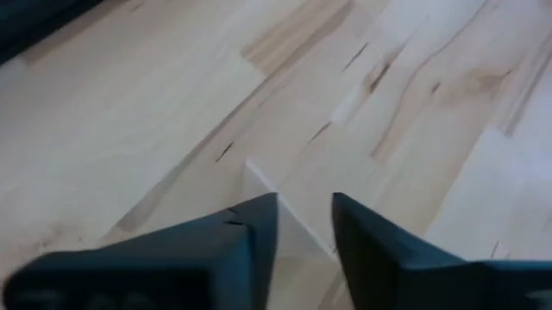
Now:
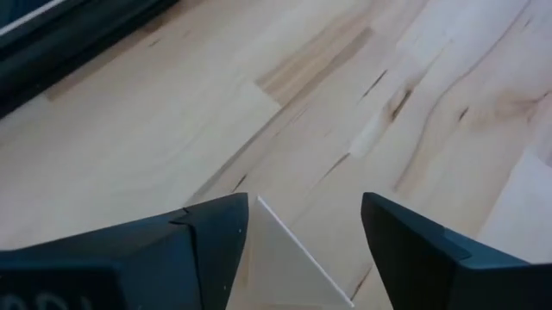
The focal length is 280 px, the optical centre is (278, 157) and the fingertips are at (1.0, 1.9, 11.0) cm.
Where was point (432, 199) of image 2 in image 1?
[405, 165]
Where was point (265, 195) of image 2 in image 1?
[254, 160]
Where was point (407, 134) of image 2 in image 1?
[385, 106]
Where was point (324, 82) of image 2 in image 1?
[308, 53]
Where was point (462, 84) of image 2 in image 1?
[437, 60]
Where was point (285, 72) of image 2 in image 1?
[269, 43]
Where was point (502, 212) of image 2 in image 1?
[464, 180]
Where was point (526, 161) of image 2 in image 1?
[488, 134]
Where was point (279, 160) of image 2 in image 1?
[265, 127]
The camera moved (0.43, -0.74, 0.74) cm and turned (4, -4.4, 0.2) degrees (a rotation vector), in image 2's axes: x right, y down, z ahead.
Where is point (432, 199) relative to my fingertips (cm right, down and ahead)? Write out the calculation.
In image 1: (405, 165)
Lens distortion: small
Without the rotation = (405, 165) rotated by (-4, 4.4, -0.2) degrees = (433, 185)
Shift in y = 185 - 199 = -14 px
Pixels from centre = 185 - 157 = 28 px
Depth = (focal length * move down - pixels from centre * move ahead) / shift = (280 * (-0.74) - 28 * 0.74) / (-14) = (-207.2 - 20.72) / (-14) = -227.92 / (-14) = 16.3 cm
Right of the camera = (x - centre x) * depth / focal length = (432 - 278) * 16.3 / 280 = 9.0 cm
Down from the camera = (y - centre y) * depth / focal length = (199 - 157) * 16.3 / 280 = 2.4 cm
From the fingertips = (right, down, depth) - fingertips = (9.0, 2.4, 16.3) - (1.0, 1.9, 11.0) = (8.0, 0.5, 5.3) cm
If I closed now, would that point be between the fingertips? no
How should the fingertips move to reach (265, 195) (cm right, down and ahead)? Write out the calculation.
In image 1: (254, 160)
Lens distortion: small, but the point shifts too little to triangulate reliably
Depth by eye: about 14.6 cm
Right of the camera = (x - centre x) * depth / focal length = (265 - 278) * 14.6 / 280 = -0.7 cm
Down from the camera = (y - centre y) * depth / focal length = (195 - 157) * 14.6 / 280 = 2.0 cm
From the fingertips = (right, down, depth) - fingertips = (-0.7, 2.0, 14.6) - (1.0, 1.9, 11.0) = (-1.7, 0.1, 3.6) cm
If I closed now, would that point be between the fingertips? no
